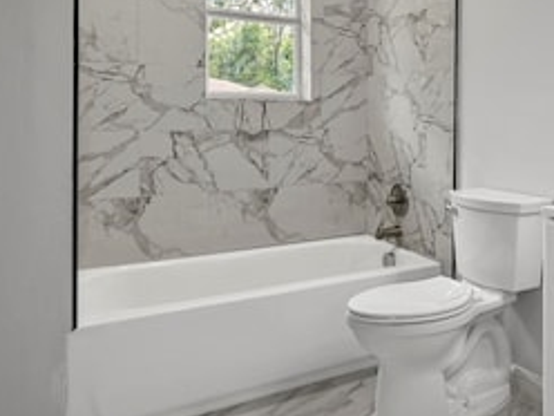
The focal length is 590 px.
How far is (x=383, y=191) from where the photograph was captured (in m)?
3.44

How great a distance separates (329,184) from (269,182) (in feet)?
1.19

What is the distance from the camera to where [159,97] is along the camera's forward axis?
3162mm

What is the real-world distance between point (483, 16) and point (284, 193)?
1503 mm

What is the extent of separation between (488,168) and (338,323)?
0.94 meters

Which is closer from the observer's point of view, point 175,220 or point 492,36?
point 492,36

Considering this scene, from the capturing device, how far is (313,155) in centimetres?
347

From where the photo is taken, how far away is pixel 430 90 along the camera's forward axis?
2.88m

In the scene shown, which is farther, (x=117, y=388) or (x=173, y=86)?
(x=173, y=86)

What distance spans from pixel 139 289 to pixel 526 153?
6.24 ft

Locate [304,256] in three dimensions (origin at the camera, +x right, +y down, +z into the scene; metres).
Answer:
(0.18, 0.25, 3.36)

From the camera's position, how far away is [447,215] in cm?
283

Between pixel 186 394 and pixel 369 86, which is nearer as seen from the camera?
pixel 186 394

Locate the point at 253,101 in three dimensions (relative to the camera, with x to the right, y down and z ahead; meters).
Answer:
(-0.10, -0.59, 3.32)

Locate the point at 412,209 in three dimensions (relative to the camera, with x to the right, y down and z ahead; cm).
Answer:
(74, 1, 314)

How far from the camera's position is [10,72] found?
214 cm

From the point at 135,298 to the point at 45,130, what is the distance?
44.4 inches

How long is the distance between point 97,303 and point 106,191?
52 centimetres

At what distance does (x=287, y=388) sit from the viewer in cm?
262

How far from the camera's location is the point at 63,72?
2.19 metres

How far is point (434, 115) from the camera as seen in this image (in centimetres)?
287
